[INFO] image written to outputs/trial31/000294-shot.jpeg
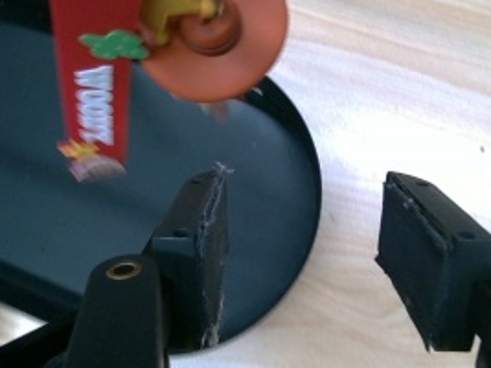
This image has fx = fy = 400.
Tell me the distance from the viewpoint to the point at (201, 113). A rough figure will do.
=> 23 cm
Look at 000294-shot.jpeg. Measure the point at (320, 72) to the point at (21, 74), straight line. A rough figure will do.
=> 18 cm
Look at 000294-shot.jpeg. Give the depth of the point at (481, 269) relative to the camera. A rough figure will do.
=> 7 cm
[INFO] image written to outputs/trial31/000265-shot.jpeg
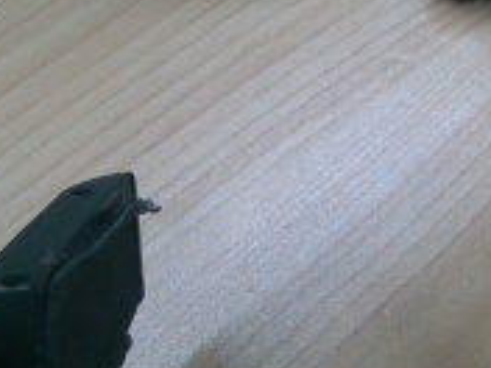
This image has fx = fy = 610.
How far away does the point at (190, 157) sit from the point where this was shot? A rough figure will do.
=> 14 cm
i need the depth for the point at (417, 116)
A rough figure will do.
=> 14 cm
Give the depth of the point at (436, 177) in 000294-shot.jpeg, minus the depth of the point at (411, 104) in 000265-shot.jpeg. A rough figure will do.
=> 6 cm
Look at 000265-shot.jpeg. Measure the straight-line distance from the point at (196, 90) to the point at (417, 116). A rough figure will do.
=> 6 cm
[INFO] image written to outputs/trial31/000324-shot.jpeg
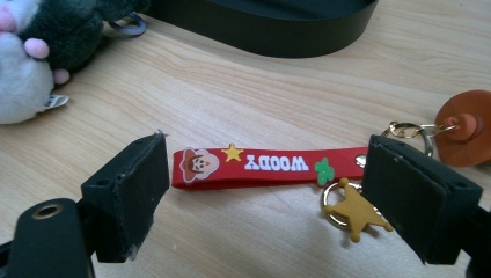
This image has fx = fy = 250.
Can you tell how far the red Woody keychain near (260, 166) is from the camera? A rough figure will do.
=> 12 cm
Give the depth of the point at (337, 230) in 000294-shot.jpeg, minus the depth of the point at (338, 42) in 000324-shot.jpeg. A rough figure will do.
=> 3 cm
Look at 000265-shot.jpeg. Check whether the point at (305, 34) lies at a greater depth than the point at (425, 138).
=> Yes
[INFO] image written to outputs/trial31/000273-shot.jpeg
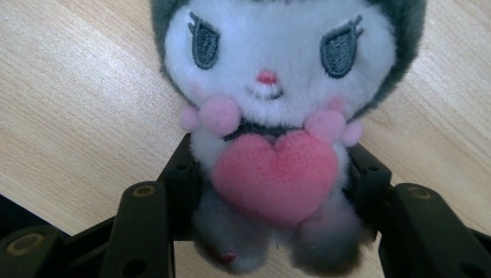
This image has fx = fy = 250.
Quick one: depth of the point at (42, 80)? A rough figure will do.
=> 10 cm
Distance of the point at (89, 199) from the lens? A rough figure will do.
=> 12 cm
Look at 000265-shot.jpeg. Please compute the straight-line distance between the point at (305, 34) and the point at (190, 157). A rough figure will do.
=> 5 cm
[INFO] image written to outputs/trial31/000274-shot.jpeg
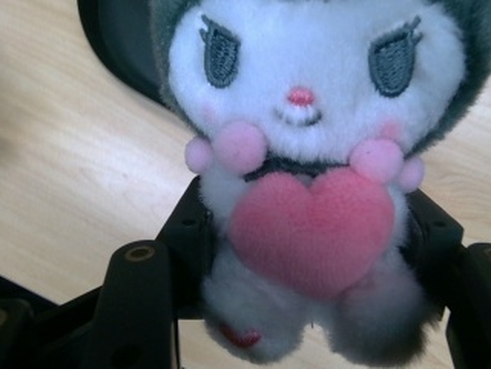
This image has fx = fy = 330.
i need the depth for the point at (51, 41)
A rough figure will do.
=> 31 cm
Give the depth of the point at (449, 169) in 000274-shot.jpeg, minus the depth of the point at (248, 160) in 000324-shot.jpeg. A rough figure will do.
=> 16 cm
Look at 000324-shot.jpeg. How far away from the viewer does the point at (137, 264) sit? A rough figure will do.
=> 10 cm
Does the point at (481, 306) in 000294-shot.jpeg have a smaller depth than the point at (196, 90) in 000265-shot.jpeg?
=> Yes
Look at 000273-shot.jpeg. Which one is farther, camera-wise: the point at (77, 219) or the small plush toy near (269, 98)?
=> The point at (77, 219)
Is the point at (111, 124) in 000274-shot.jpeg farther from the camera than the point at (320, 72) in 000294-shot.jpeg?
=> Yes
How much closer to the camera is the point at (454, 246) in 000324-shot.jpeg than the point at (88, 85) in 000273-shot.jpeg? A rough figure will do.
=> 4 cm
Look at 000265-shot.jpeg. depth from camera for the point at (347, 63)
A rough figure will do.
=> 16 cm
